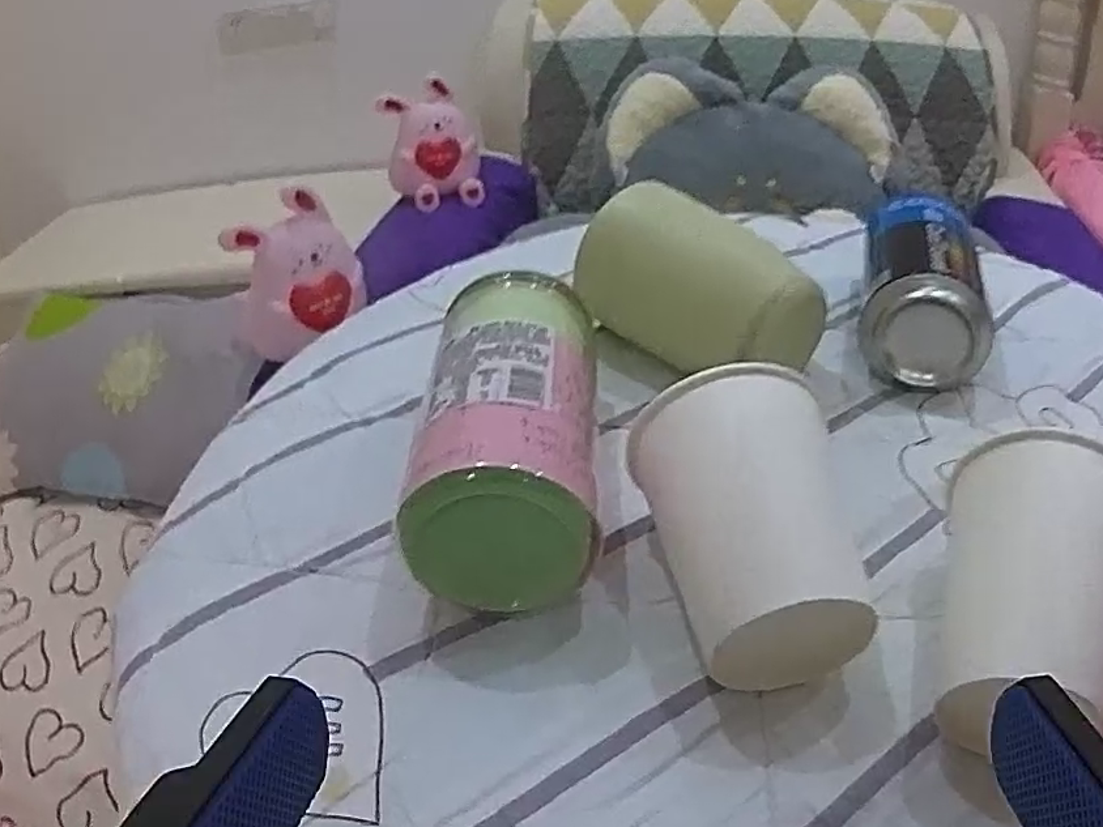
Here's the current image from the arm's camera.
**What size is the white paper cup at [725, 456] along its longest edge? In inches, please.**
4.1

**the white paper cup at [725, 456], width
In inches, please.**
2.1

